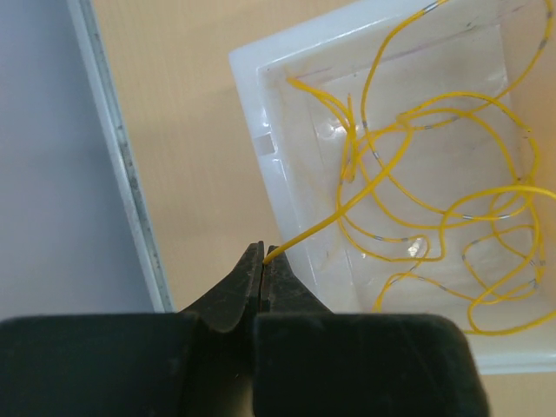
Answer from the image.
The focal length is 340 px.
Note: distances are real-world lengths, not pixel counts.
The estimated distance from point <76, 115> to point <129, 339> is 26 centimetres.
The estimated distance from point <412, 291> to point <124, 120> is 21 centimetres.
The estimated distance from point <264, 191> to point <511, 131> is 13 centimetres.
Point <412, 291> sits 20 centimetres from the camera.
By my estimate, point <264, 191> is 21 centimetres from the camera.
